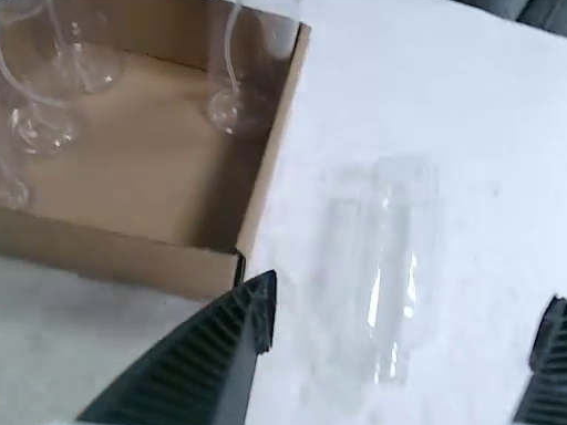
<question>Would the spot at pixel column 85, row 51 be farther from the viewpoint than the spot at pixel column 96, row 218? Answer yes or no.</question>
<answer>Yes.</answer>
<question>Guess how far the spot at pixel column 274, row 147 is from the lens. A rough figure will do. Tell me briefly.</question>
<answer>Approximately 23 cm.</answer>
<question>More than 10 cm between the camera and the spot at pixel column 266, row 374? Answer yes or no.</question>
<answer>Yes.</answer>
